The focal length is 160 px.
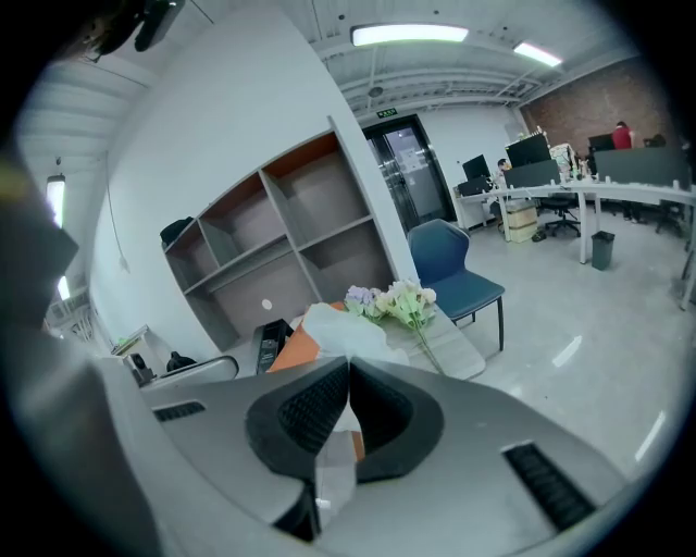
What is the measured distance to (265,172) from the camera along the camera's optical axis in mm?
430

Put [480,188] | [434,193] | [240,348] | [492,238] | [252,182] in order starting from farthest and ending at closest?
[434,193] > [492,238] > [480,188] > [240,348] > [252,182]

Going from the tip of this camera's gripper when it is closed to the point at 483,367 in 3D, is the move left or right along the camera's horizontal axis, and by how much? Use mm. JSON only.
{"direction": "right", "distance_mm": 227}

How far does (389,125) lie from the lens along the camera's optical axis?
2517 mm

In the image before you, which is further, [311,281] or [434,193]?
[434,193]

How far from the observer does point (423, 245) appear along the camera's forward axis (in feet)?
3.408

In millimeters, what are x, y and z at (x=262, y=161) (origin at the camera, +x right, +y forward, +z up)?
(-330, 499, 425)

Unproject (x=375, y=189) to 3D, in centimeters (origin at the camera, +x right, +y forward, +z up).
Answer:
(8.7, 52.7, 29.4)

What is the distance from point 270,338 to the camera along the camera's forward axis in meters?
0.449

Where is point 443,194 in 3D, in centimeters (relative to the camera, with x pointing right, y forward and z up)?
(189.5, 290.3, 165.3)

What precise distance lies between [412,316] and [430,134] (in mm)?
3756

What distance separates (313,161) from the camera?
50.8 cm

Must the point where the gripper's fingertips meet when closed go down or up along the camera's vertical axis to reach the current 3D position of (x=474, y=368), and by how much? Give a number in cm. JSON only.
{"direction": "down", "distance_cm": 10.3}

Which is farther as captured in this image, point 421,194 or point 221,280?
point 421,194

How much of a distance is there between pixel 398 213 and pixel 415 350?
10.538ft

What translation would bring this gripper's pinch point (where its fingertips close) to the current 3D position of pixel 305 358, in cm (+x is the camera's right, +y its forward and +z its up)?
(-8.5, 19.6, -11.6)

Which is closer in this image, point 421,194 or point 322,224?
point 322,224

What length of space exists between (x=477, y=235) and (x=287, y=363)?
3679 millimetres

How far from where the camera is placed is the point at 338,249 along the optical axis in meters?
0.605

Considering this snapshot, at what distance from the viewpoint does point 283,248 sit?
60.1 cm

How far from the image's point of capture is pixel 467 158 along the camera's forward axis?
247.5cm

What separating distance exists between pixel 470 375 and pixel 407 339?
155 mm

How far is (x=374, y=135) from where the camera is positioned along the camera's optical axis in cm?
260.8

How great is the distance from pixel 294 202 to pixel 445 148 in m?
3.582

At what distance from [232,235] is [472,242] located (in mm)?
3345

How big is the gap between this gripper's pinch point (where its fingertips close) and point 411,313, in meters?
0.298

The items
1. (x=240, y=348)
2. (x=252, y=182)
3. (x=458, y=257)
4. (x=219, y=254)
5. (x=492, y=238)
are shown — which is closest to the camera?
(x=252, y=182)
